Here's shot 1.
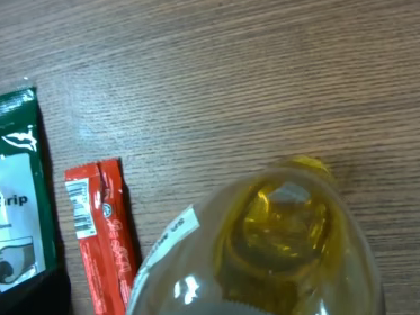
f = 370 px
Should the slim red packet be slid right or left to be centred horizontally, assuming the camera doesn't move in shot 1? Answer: right
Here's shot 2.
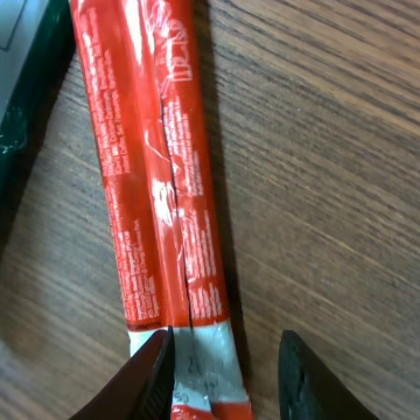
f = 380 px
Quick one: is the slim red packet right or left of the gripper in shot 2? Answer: left
